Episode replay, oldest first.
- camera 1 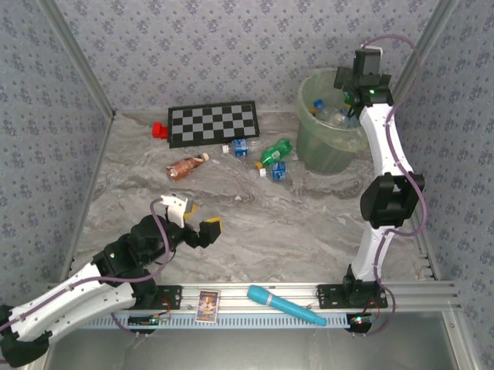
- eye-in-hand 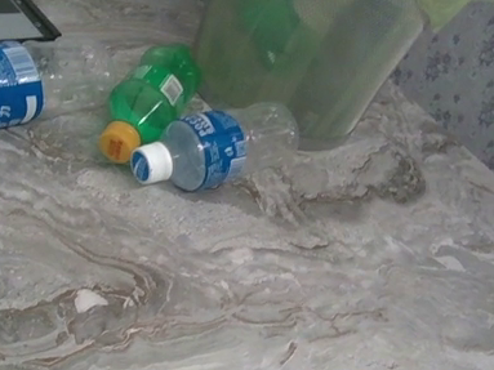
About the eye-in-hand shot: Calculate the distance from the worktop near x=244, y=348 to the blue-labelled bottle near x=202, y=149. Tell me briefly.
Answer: About 0.160 m apart.
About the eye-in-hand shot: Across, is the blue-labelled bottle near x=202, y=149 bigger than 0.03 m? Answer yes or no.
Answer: Yes.
